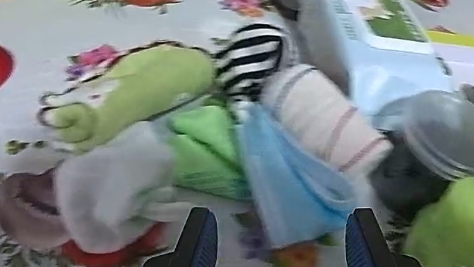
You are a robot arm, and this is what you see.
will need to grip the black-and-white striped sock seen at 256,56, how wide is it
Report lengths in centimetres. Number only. 3.4
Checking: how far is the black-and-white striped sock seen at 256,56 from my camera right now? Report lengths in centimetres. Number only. 25.2
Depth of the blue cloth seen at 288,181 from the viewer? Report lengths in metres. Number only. 0.217
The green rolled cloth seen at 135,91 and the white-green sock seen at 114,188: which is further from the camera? green rolled cloth
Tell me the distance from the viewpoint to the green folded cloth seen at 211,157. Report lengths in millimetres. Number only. 247
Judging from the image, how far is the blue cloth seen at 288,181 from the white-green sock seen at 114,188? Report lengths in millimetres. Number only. 87
